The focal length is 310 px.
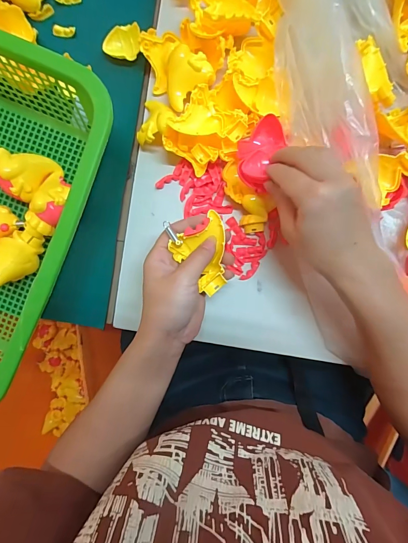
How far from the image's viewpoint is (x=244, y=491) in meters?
0.25

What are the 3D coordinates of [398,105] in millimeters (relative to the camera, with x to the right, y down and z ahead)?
(219, -186, 343)

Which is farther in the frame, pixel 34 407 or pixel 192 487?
pixel 34 407

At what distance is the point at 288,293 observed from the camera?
1.178 feet

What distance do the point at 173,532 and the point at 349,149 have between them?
0.35 m

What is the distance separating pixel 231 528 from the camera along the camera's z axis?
0.22 meters

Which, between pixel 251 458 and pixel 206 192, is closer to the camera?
pixel 251 458

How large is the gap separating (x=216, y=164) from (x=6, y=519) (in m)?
0.37

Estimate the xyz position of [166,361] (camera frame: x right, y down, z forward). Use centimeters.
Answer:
(-3.6, 8.7, 29.5)

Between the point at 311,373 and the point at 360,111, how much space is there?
295 millimetres

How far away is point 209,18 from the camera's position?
303 mm

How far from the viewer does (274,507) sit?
23.3 centimetres

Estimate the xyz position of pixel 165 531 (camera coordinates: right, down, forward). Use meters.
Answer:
(-0.027, 0.182, 0.213)

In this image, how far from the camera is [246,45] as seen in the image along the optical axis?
1.124 feet

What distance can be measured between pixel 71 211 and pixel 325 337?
30.2 centimetres

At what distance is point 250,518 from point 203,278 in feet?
0.65

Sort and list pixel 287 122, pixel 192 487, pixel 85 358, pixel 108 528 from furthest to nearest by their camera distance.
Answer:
pixel 85 358
pixel 287 122
pixel 192 487
pixel 108 528

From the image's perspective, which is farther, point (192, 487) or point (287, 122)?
point (287, 122)

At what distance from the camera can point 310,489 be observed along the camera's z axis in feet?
0.77

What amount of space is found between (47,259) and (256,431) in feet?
0.85

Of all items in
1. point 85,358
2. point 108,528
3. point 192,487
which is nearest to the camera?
point 108,528

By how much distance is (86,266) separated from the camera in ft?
1.25

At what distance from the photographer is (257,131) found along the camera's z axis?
0.32 metres
